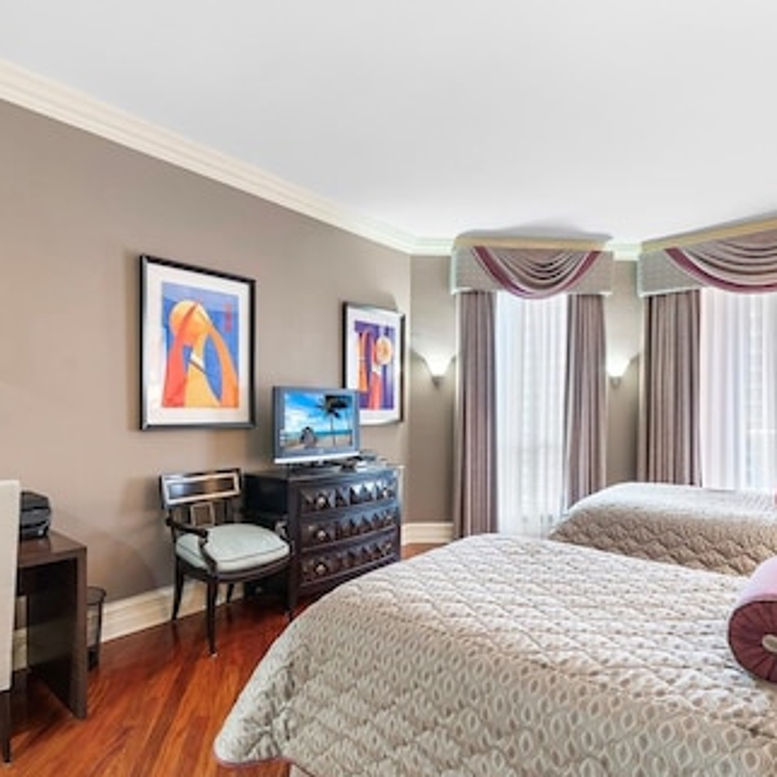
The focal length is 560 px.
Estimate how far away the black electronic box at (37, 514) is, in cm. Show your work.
Edges: (33, 490), (31, 539)
Physical span ≈ 20.9 cm
Span in pixels = √((33 − 31)² + (539 − 490)²) = 49 px
Depth = focal length × physical span / span in pixels = 560 × 20.9 / 49 = 238.9 cm
